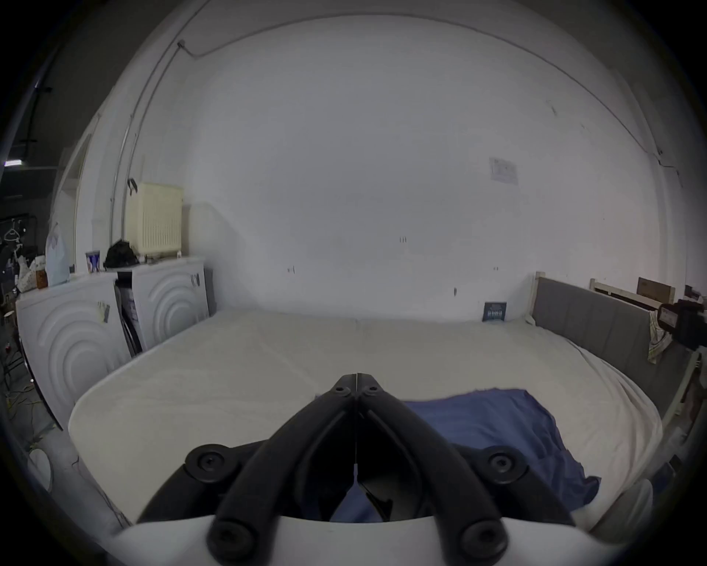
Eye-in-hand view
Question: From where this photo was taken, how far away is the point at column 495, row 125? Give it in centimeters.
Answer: I'd say 92.9 centimeters.

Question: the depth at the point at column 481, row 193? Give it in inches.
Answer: 40.9 inches from the camera.

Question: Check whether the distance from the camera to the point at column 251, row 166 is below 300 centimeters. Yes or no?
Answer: Yes.

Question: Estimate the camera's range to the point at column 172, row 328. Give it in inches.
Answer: 33.4 inches or so.

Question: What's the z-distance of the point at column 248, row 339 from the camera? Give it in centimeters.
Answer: Estimated at 80.6 centimeters.

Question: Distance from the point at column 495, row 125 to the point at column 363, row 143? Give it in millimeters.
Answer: 934 millimeters

